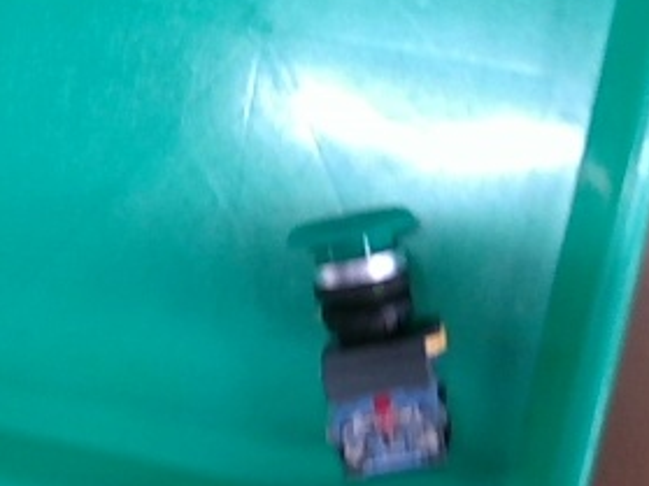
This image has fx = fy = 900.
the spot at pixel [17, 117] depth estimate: 0.307 m
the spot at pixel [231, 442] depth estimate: 0.302 m
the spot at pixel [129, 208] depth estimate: 0.303 m
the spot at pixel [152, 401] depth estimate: 0.305 m
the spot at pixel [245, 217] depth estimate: 0.298 m
